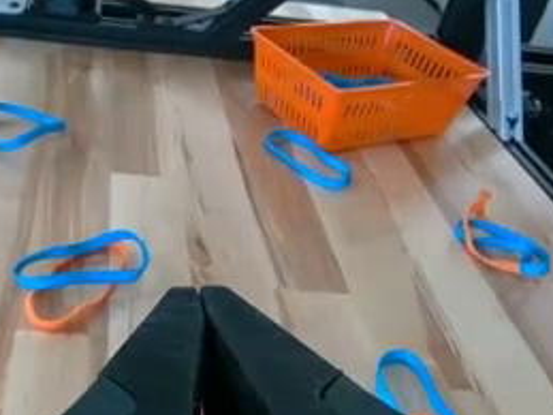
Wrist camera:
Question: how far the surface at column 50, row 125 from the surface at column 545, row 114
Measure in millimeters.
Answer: Around 483 mm, point to point.

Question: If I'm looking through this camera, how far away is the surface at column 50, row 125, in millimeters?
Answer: It's about 451 mm away.

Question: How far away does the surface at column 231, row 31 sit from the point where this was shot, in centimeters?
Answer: Approximately 61.3 cm.

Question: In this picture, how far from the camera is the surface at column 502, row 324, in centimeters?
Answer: Maybe 40.1 cm.

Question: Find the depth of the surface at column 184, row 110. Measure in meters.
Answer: Maybe 0.528 m.

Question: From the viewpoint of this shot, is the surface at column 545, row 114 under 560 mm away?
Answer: no

